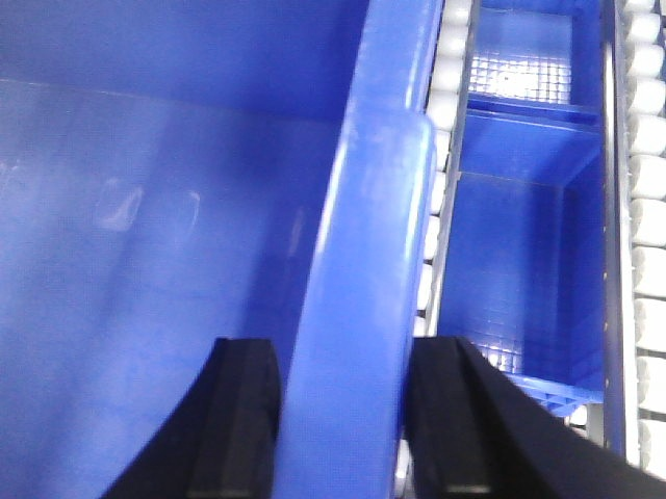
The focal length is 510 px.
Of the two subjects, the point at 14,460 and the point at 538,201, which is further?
the point at 538,201

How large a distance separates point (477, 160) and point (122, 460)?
87.0cm

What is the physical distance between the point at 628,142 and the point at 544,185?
612mm

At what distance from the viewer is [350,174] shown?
0.116 m

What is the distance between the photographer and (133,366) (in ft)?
0.860

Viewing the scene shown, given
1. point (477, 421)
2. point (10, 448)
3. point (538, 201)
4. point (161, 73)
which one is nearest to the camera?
point (477, 421)

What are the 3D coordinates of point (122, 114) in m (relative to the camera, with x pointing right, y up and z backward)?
(-0.132, 0.074, -0.322)

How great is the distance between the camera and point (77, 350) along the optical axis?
274 mm

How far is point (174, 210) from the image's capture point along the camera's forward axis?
297 millimetres

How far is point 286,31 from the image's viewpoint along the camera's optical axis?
23.9 cm

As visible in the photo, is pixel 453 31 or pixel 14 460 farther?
pixel 453 31

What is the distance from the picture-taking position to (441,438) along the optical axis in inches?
3.23

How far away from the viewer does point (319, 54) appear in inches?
9.88

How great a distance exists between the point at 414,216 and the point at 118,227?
9.12 inches

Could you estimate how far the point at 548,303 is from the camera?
89.6 centimetres

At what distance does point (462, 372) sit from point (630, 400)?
28.2cm

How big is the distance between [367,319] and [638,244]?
0.304 meters

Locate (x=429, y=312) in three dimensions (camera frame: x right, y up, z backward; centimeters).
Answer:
(7.0, -5.7, -36.7)

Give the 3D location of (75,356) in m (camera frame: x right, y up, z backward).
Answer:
(-0.136, -0.066, -0.273)

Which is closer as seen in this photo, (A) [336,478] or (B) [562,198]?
(A) [336,478]

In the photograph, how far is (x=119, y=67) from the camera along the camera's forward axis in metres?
0.300

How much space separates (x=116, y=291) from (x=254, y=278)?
7.7 cm

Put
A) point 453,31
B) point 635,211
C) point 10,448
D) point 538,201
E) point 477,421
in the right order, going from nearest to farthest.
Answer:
point 477,421 < point 10,448 < point 635,211 < point 453,31 < point 538,201
